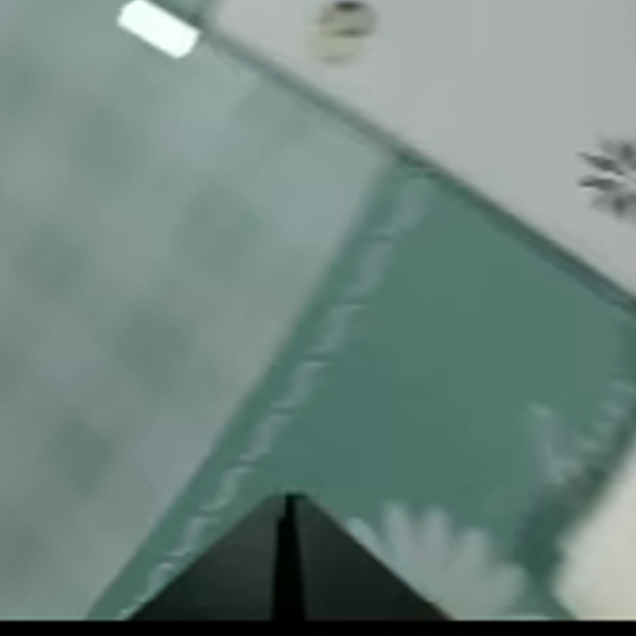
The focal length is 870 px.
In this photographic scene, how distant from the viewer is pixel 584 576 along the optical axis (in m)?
0.367

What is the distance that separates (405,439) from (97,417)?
181 mm

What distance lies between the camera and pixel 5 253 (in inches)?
19.78

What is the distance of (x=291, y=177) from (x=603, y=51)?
15.4cm

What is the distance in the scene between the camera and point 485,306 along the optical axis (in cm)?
40.5

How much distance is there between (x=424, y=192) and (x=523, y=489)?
0.146 meters

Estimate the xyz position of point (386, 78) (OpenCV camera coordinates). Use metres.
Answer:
(0.033, -0.116, 0.430)

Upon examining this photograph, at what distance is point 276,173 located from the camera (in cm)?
44.9

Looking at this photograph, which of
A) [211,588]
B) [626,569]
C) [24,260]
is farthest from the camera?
[24,260]

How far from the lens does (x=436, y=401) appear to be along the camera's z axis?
40.4 cm

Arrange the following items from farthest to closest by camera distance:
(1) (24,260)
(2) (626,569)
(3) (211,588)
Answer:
(1) (24,260)
(2) (626,569)
(3) (211,588)

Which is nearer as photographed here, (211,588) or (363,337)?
(211,588)

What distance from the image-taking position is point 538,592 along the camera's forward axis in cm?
37.7

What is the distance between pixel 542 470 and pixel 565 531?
1.07 inches

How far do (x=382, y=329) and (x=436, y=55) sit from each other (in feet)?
0.436

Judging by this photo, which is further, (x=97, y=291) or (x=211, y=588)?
(x=97, y=291)

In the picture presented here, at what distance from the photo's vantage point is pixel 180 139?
46.5 centimetres

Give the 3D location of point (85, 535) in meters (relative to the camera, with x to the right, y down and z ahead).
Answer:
(-0.129, 0.121, 0.477)

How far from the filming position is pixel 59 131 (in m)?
0.489

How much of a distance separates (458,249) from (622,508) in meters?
0.135

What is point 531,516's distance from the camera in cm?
38.3

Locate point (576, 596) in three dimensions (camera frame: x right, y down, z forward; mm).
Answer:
(108, 116, 367)
